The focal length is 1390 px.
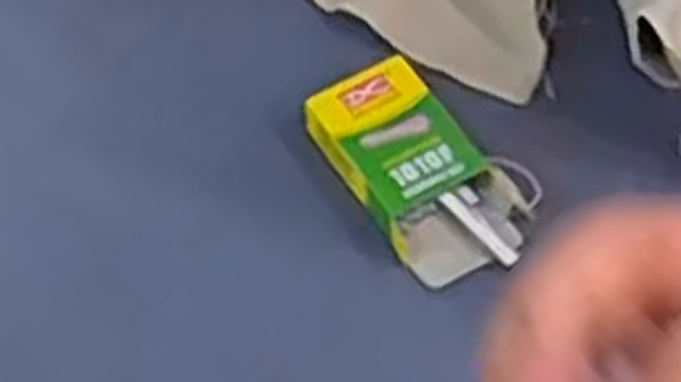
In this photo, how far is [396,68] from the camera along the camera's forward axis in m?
0.945

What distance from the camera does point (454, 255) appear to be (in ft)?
2.923

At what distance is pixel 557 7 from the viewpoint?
99.7 centimetres

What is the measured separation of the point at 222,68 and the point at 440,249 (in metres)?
0.206

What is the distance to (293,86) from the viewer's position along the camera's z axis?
0.957 m

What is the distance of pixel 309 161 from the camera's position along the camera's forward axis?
929 mm

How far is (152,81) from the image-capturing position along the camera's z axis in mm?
976

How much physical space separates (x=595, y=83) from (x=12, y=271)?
0.416 metres

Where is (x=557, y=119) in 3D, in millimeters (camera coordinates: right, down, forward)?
(149, -49, 966)

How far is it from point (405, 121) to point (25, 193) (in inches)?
10.54

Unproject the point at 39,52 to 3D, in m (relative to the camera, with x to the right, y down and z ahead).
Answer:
(-0.219, -0.101, 0.998)

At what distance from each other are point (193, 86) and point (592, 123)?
10.85 inches

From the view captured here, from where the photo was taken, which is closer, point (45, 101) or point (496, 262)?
point (496, 262)

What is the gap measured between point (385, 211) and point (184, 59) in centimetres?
19.1

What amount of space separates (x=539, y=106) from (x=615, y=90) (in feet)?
0.175

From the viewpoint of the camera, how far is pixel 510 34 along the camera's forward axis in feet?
3.241

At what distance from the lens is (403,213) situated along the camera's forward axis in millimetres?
899

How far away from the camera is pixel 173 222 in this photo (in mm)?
928

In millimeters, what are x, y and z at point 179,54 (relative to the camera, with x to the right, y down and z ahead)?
(-114, -97, 979)

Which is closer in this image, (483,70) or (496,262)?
(496,262)
